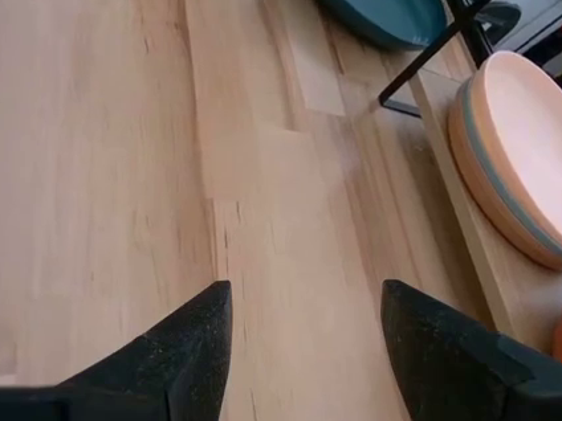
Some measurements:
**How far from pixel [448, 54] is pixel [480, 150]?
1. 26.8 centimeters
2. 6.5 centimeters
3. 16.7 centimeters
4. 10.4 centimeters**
1

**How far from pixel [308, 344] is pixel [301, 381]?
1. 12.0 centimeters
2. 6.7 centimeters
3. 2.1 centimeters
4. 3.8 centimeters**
3

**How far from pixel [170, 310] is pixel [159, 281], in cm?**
1.6 centimeters.

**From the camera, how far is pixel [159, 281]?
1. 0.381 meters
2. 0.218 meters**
2

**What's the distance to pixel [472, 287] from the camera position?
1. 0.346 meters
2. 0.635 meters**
1

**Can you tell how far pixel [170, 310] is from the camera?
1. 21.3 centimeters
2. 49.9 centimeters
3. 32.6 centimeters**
1

